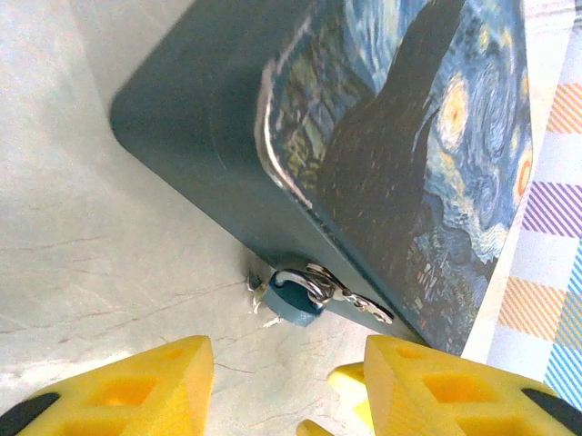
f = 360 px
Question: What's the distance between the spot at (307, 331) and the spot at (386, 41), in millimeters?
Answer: About 165 millimetres.

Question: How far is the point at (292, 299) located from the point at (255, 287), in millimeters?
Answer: About 29 millimetres.

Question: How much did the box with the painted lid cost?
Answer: I can't tell its price from the photo.

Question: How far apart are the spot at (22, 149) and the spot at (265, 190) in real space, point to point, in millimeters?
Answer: About 73 millimetres.

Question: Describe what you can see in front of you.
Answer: A dark box with a swirling, Starry Night-style painting on its lid sits on a pale, veined surface, with a small blue ring-like object and some silvery metal hardware against its side. A cloth with orange, purple and blue striped patches lies along the right. Yellow gripper fingers reach in from the bottom edge.

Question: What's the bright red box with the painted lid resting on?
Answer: The box is dark blue-grey, not red; it's on a pale, marbled surface.

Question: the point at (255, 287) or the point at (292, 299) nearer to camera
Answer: The point at (292, 299).

